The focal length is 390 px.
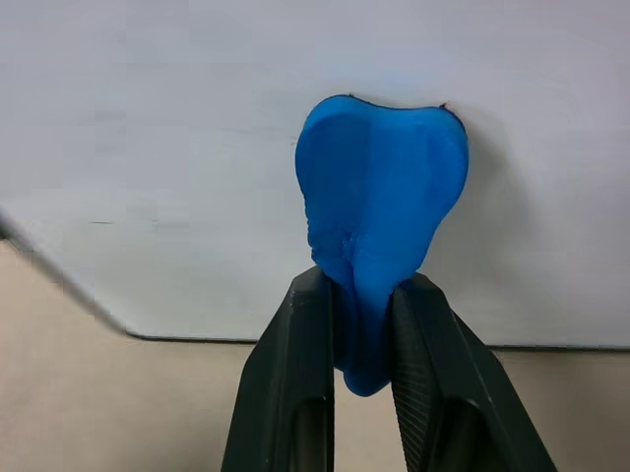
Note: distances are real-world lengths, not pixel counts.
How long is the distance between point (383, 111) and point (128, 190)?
0.077 metres

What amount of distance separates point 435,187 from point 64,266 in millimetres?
139

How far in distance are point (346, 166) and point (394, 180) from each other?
10 mm

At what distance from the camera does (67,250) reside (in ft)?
0.453

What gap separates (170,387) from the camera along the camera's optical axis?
0.594 ft

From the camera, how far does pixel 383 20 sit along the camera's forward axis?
0.240 feet

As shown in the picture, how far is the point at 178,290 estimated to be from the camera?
153 millimetres

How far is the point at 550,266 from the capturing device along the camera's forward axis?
11.9 centimetres

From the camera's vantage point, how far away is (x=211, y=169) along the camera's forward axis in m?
0.104

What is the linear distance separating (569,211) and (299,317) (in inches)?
3.22

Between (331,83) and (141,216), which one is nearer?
(331,83)

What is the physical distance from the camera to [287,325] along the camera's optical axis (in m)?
0.068

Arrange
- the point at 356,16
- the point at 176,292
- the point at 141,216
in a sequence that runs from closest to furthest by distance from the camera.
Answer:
the point at 356,16, the point at 141,216, the point at 176,292

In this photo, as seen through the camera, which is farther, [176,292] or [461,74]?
[176,292]

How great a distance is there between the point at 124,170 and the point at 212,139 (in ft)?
0.097

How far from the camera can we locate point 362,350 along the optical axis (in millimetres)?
83

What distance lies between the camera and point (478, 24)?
0.236 feet

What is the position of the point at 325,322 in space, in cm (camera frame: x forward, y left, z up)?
(6.8, -0.3, -1.5)

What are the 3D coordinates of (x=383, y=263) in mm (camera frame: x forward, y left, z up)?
(81, -15, -6)

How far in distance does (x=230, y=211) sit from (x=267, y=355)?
58mm

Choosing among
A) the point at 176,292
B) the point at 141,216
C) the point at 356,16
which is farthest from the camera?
the point at 176,292

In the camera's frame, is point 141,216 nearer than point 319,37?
No

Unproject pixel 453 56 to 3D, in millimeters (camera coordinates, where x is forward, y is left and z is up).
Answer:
(77, -29, 36)
